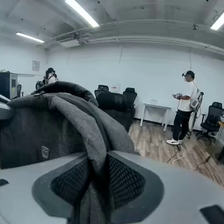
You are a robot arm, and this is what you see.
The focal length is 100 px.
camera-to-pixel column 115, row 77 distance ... 11.6 feet.
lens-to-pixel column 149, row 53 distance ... 9.9 feet.
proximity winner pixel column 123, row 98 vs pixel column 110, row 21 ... Pixel column 123, row 98.
